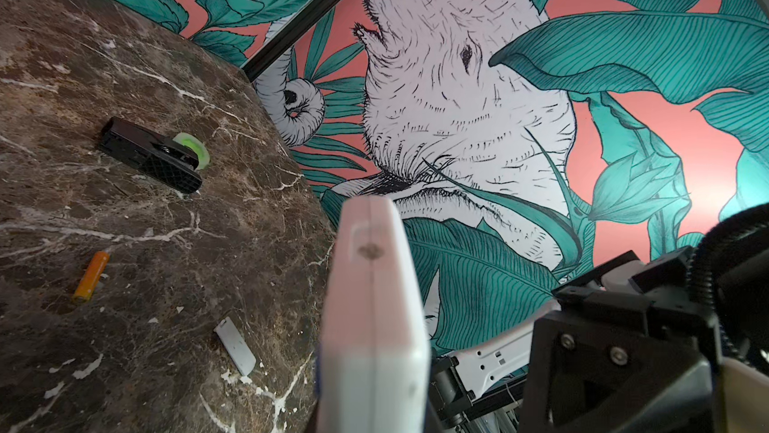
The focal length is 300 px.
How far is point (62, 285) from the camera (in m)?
0.24
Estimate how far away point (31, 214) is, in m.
0.24
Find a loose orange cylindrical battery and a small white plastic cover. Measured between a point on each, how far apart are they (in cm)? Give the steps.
Loose orange cylindrical battery: pixel (91, 277), depth: about 24.8 cm
Small white plastic cover: pixel (236, 345), depth: about 33.7 cm
Gap in the image plane: about 11.8 cm
Depth gap = 33.7 - 24.8 = 8.9 cm
Distance = sqrt(gap in the image plane^2 + depth gap^2) = sqrt(11.8^2 + 8.9^2) = 14.8 cm
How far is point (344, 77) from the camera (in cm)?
79.5
